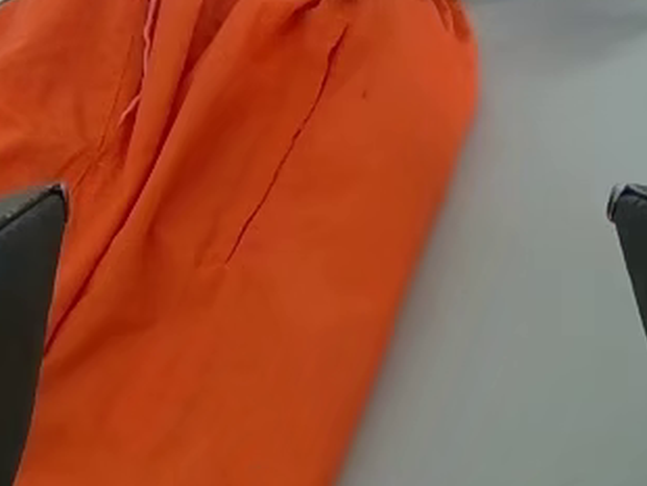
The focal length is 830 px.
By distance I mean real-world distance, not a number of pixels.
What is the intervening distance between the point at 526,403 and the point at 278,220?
101 mm

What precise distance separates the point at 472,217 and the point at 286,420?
0.11 m

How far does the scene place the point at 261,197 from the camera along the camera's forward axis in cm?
30.0

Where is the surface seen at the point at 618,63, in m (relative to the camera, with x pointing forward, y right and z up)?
(0.351, 0.124, 0.076)

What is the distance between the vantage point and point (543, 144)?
325 mm

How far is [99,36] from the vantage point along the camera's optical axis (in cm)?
33.4

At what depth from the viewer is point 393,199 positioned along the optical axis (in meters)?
0.29

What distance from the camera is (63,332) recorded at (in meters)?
0.27

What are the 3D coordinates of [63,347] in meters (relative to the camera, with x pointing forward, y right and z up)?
(0.264, -0.084, -0.033)

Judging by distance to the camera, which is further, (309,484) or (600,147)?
(600,147)

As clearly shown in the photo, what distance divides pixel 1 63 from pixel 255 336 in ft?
0.50

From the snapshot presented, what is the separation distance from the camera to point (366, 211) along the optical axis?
0.28 m

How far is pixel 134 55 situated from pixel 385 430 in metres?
0.18

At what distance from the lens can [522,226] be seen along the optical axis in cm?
30.0

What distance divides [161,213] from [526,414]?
0.14 m

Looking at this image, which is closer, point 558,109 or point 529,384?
point 529,384

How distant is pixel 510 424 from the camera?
25.0cm

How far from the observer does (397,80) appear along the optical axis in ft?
1.05

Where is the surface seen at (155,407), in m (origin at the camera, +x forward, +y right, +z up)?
(0.255, -0.052, -0.050)

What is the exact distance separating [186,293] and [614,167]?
0.17 metres

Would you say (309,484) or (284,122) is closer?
(309,484)
